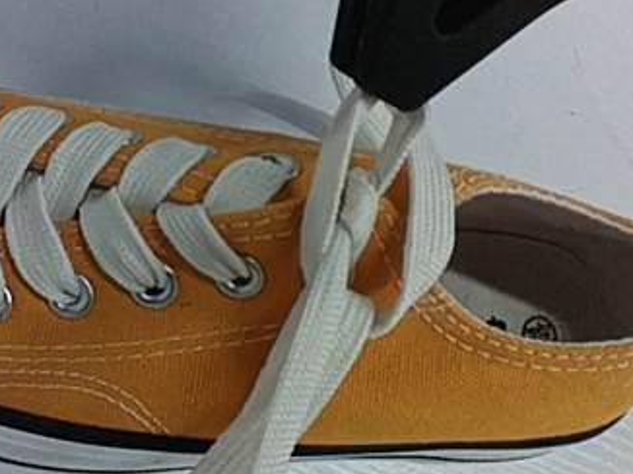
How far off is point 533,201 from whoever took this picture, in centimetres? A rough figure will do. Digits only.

15

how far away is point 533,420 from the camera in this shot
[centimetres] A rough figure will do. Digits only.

14

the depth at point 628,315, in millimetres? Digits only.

160

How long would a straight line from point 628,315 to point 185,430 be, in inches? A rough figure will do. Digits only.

4

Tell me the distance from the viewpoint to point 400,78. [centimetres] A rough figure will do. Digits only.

11

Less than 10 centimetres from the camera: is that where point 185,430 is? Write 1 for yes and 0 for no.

0

